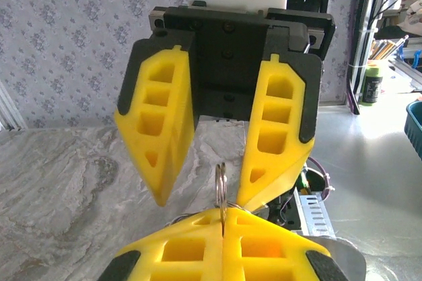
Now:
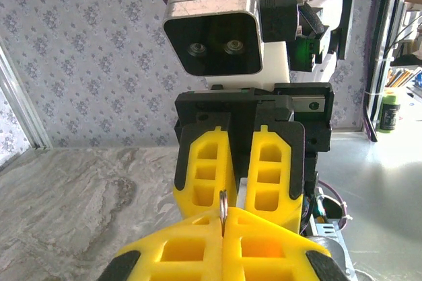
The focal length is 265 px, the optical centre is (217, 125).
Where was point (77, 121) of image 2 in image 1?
[53, 100]
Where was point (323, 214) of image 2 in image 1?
[306, 186]
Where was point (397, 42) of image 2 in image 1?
[381, 11]
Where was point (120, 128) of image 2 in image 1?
[100, 106]
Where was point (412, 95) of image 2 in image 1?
[393, 68]
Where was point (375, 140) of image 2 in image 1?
[358, 113]
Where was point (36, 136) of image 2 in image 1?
[9, 117]
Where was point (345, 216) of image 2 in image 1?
[328, 187]
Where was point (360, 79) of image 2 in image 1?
[344, 52]
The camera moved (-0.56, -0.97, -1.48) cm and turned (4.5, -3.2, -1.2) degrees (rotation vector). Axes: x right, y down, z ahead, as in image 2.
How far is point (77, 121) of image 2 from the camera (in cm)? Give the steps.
In image 1: (53, 100)
Lens distortion: small
Without the rotation = (53, 100) rotated by (-4.5, 3.2, 1.2) degrees = (74, 118)
Shift in x = 74 - 77 = -3 px, too small to triangulate
Estimated depth ≈ 84.3 cm
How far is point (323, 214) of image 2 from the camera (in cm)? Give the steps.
In image 1: (306, 186)
Lens distortion: small
Without the rotation = (306, 186) rotated by (-4.5, 3.2, 1.2) degrees = (323, 212)
Shift in y = 212 - 214 = -2 px, too small to triangulate
Estimated depth ≈ 50.4 cm
